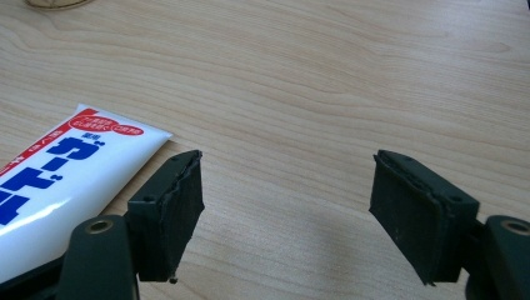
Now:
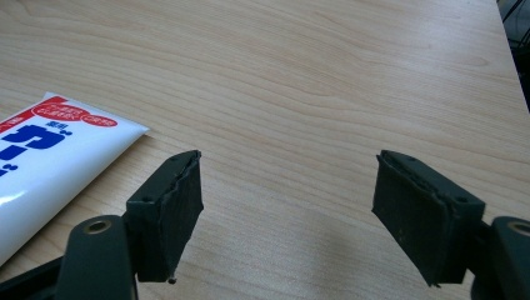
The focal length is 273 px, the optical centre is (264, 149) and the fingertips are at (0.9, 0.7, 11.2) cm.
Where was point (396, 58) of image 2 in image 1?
[411, 49]
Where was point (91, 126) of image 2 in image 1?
[121, 136]
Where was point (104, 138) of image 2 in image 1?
[132, 145]
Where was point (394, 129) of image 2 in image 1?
[409, 124]
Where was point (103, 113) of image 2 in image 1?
[130, 122]
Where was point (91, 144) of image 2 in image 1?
[122, 152]
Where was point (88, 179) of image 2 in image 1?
[121, 185]
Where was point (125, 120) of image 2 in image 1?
[150, 128]
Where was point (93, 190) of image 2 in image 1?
[126, 194]
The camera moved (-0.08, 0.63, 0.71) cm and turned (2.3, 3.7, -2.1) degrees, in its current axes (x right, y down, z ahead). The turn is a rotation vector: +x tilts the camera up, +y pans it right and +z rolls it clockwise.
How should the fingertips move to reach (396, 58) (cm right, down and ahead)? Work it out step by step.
In image 1: (411, 49)
Lens distortion: small
Without the rotation = (411, 49) rotated by (-2.3, -3.7, 2.1) degrees = (390, 69)
Shift in y = 69 - 58 = 11 px
Pixels from centre = 69 - 149 = -80 px
Depth = (focal length * move down - pixels from centre * move ahead) / shift = (273 * 0.63 - (-80) * 0.71) / 11 = (171.99 - (-56.8)) / 11 = 228.79 / 11 = 20.8 cm
Right of the camera ≈ 10.2 cm
Down from the camera ≈ -7.1 cm
Offset = (right, down, depth) - fingertips = (10.2, -7.1, 20.8) - (0.9, 0.7, 11.2) = (9.3, -7.8, 9.6) cm
Between the fingers? no
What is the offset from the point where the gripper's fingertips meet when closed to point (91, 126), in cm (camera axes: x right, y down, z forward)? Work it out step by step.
In image 1: (121, 136)
Lens distortion: small
Without the rotation = (121, 136) rotated by (-2.3, -3.7, 2.1) degrees = (98, 141)
Shift in y = 141 - 126 = 15 px
Pixels from centre = 141 - 149 = -8 px
Depth = (focal length * move down - pixels from centre * move ahead) / shift = (273 * 0.63 - (-8) * 0.71) / 15 = (171.99 - (-5.68)) / 15 = 177.67 / 15 = 11.8 cm
Right of the camera = (x - centre x) * depth / focal length = (91 - 264) * 11.8 / 273 = -7.5 cm
Down from the camera = (y - centre y) * depth / focal length = (126 - 149) * 11.8 / 273 = -1.0 cm
Offset = (right, down, depth) - fingertips = (-7.5, -1.0, 11.8) - (0.9, 0.7, 11.2) = (-8.4, -1.7, 0.6) cm
Between the fingers? no
